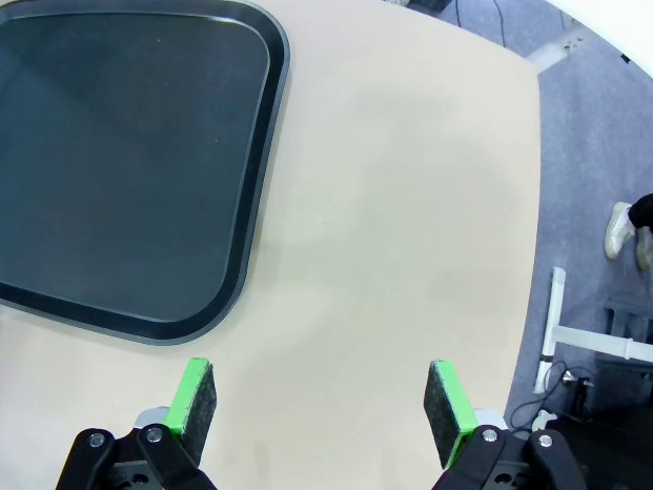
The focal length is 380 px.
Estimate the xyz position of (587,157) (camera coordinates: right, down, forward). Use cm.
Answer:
(111.7, -38.3, 133.1)

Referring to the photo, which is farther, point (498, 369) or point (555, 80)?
point (555, 80)

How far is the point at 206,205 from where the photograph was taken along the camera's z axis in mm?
255

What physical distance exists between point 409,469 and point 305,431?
0.328 ft

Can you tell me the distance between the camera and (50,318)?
22.1 cm

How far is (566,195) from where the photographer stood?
1296 millimetres

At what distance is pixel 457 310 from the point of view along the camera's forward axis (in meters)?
0.290

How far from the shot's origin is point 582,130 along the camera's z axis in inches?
52.50

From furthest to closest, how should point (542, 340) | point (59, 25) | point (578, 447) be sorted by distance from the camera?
point (542, 340) > point (578, 447) > point (59, 25)

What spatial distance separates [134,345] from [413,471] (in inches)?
9.80

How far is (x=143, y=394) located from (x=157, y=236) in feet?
0.390

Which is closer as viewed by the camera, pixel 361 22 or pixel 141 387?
pixel 141 387

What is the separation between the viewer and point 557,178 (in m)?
1.291

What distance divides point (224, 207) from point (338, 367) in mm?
142

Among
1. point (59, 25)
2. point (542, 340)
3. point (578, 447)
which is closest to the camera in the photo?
point (59, 25)

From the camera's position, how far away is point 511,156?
0.998 ft

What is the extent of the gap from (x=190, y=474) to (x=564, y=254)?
1547 millimetres

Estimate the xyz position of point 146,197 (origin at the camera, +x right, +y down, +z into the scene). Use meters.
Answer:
(-0.127, -0.035, 0.248)

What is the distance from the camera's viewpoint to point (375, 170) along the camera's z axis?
0.282 meters

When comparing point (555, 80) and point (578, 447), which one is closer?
point (578, 447)

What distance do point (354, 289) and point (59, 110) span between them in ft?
0.904

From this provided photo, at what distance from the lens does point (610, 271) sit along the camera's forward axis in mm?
1333

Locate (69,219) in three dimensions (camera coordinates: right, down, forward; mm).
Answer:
(-190, -20, 237)
